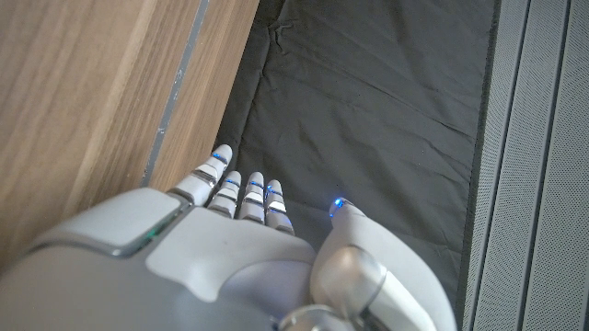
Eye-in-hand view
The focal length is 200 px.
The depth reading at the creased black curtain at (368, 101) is 607 mm.
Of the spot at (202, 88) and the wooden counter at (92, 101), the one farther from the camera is the spot at (202, 88).
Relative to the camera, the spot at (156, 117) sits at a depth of 211 mm.
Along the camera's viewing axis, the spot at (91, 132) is 136 mm out.
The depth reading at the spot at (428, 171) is 627 mm.
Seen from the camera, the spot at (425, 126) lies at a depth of 643 mm.
